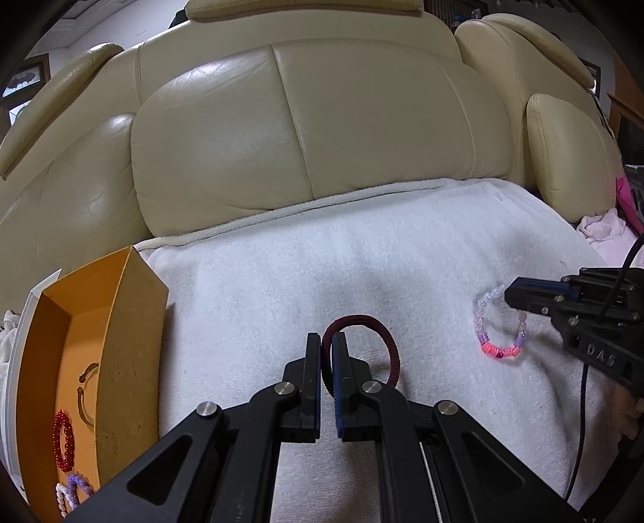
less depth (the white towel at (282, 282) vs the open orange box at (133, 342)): the open orange box
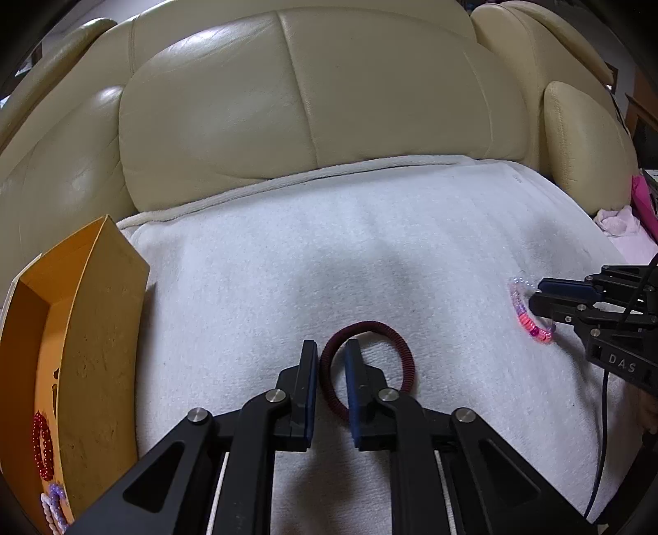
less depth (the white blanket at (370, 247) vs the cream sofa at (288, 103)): the white blanket
